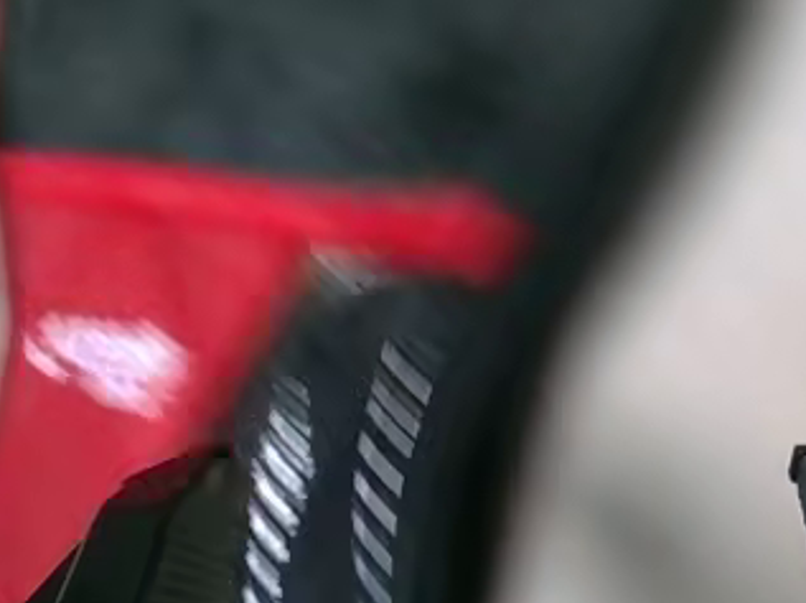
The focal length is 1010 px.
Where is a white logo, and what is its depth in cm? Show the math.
Pixel: (125, 365)
Edge pixels: (86, 393), (123, 320)
Size in the image = √((123 − 86)² + (393 − 320)²) = 82 px
Physical size ≈ 1.5 cm
Distance from the camera = focal length × physical size ÷ size in the image = 1010 × 1.5 ÷ 82 = 18.5 cm
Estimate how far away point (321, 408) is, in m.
0.193
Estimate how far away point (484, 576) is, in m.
0.216
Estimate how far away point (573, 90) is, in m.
0.204
